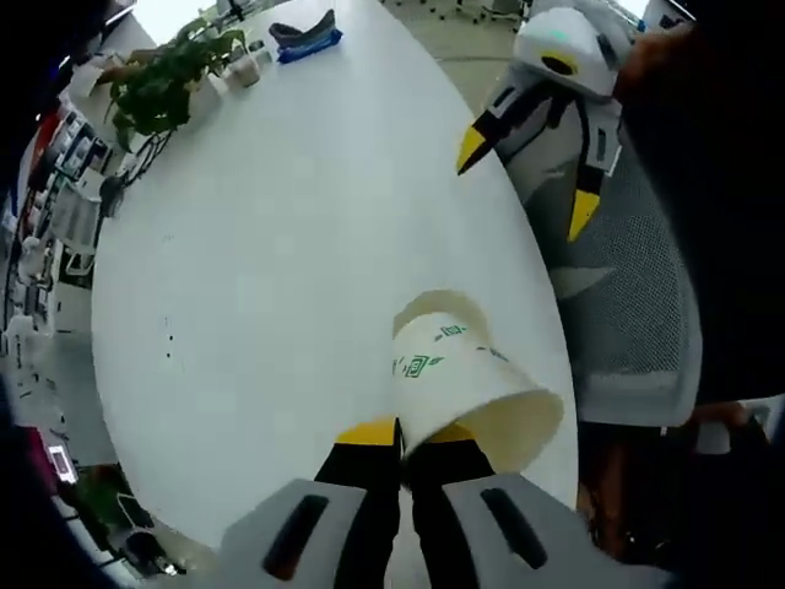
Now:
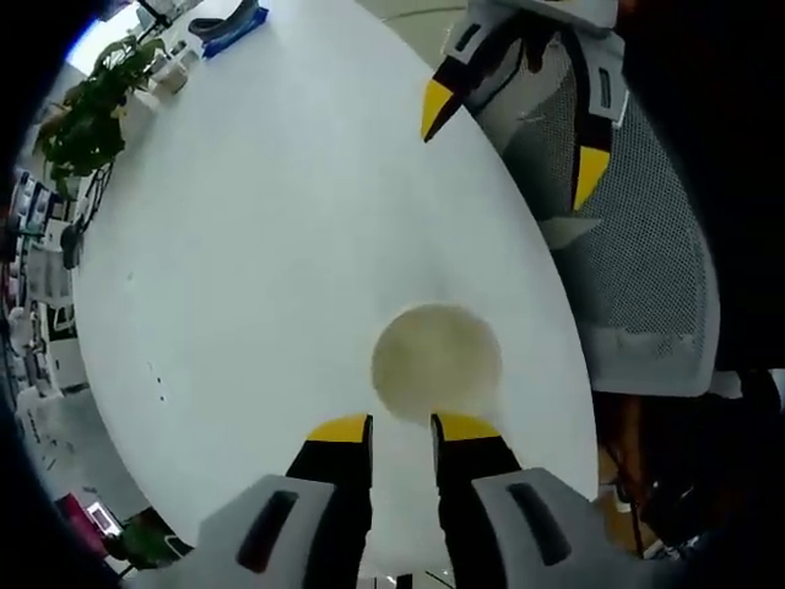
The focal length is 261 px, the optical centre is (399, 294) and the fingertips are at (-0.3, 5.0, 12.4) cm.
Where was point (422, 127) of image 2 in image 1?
[457, 163]
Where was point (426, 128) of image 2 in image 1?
[460, 164]
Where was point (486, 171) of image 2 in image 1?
[505, 211]
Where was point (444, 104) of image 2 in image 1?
[477, 148]
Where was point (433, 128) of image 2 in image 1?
[466, 165]
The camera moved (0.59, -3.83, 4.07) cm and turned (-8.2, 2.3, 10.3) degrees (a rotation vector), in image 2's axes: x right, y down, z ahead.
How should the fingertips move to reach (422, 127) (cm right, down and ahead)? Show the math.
In image 1: (457, 163)
Lens distortion: too large to triangulate
Depth by eye ≈ 16.9 cm
Right of the camera ≈ 1.8 cm
Down from the camera ≈ -12.8 cm
Offset = (right, down, depth) - fingertips = (1.8, -12.8, 16.9) - (-0.3, 5.0, 12.4) = (2.1, -17.8, 4.5) cm
Between the fingers? no
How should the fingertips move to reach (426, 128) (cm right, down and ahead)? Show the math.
In image 1: (460, 164)
Lens distortion: too large to triangulate
Depth by eye ≈ 16.8 cm
Right of the camera ≈ 2.0 cm
Down from the camera ≈ -12.6 cm
Offset = (right, down, depth) - fingertips = (2.0, -12.6, 16.8) - (-0.3, 5.0, 12.4) = (2.3, -17.6, 4.4) cm
Between the fingers? no
